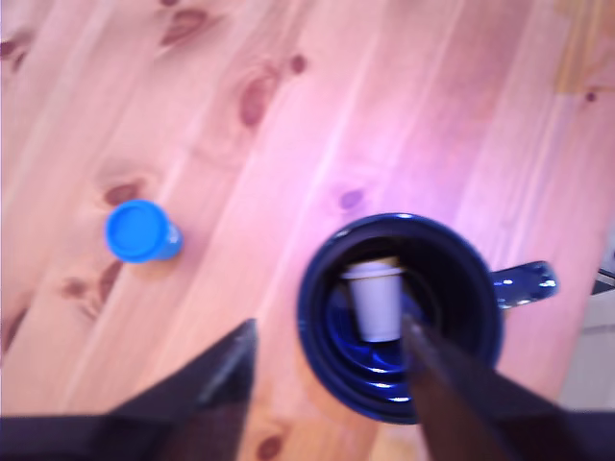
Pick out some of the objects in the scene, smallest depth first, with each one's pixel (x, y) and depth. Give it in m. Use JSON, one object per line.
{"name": "dark blue mug", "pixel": [455, 293], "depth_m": 0.211}
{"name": "white plastic cup", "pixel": [376, 286], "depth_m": 0.231}
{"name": "blue bottle", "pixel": [136, 231], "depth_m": 0.245}

